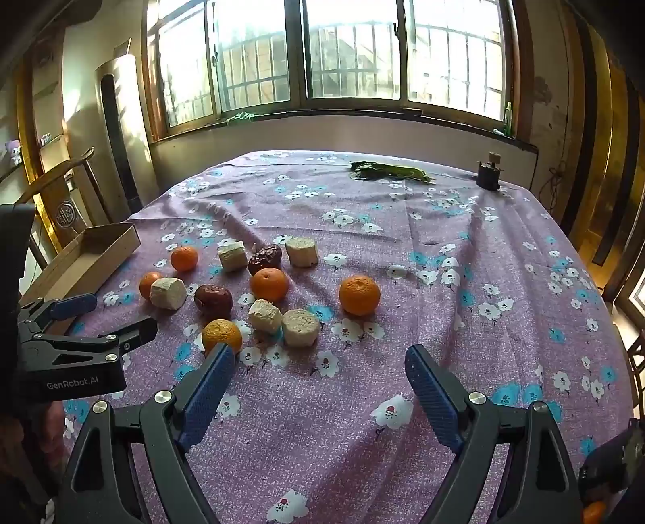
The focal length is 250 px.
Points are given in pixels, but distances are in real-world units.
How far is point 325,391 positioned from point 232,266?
6.79 inches

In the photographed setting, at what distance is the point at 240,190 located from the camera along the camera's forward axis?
48.1 cm

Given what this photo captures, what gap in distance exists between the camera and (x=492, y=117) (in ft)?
3.082

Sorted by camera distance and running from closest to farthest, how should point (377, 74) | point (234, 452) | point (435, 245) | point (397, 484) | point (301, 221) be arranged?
point (397, 484)
point (234, 452)
point (435, 245)
point (301, 221)
point (377, 74)

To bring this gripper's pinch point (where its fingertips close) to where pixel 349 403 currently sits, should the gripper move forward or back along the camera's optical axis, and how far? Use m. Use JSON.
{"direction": "forward", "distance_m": 0.027}

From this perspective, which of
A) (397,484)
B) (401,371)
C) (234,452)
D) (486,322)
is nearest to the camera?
(397,484)

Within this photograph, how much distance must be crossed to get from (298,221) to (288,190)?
0.141m

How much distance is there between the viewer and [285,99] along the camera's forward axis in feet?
4.381

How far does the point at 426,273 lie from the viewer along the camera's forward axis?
0.251 meters

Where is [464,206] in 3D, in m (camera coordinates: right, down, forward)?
(0.267, -0.133, 0.385)

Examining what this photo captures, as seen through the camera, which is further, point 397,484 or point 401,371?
point 401,371

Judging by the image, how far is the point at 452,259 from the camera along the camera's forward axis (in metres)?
0.237

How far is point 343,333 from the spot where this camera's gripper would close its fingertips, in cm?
7.9

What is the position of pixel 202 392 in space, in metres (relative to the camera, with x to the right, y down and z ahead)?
(-0.043, 0.042, 0.077)

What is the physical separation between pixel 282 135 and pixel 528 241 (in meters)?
1.386

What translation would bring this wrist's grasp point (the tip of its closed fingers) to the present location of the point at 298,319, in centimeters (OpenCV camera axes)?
(-1.7, -0.4, 6.4)

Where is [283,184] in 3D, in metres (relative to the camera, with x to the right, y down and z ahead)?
(-0.073, -0.196, 0.487)

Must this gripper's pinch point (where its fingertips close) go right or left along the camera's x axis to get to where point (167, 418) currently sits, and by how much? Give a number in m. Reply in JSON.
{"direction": "left", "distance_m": 0.050}

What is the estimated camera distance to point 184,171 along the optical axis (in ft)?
5.427

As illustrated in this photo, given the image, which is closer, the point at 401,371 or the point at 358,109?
the point at 401,371

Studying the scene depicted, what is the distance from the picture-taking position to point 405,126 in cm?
104.3

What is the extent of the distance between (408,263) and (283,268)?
13.9cm

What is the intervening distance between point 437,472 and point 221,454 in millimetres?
143

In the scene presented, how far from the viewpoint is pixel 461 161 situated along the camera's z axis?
103.4 centimetres

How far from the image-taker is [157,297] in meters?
0.216

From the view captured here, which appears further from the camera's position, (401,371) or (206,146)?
(206,146)

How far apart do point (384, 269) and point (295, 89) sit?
4.906 feet
